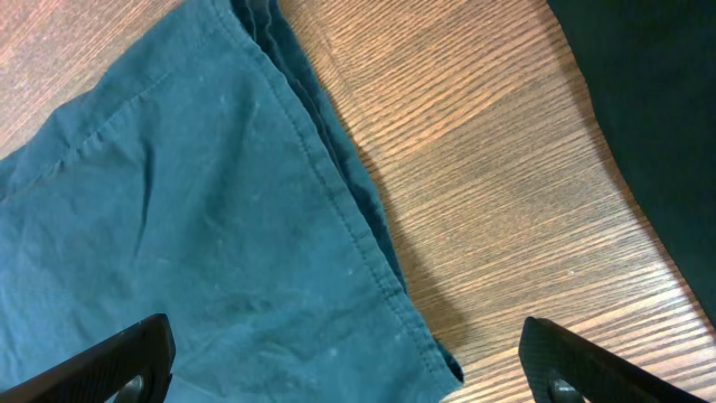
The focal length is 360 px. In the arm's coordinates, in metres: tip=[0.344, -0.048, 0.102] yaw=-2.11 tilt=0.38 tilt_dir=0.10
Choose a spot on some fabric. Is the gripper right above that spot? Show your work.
Fabric: pixel (192, 208)
Where the gripper would land: (402, 237)
Gap right in the picture ≈ -0.134 m
Gap up in the picture ≈ 0.011 m
Picture right, in the arm's axes = (cos(yaw), sin(yaw)) = (cos(-2.11), sin(-2.11)) = (-0.513, -0.858)
Picture up, in the arm's axes = (-sin(yaw), cos(yaw)) = (0.858, -0.513)
Move = gap right × picture right + gap up × picture up = -0.134 × (-0.513, -0.858) + 0.011 × (0.858, -0.513) = (0.078, 0.109) m
Goal = tip + move = (0.344, -0.048) + (0.078, 0.109) = (0.422, 0.061) m
Distance to move = √(0.078² + 0.109²) = 0.134 m
Lined up (within 0.02 m)? 0.134 ≥ 0.02, so no
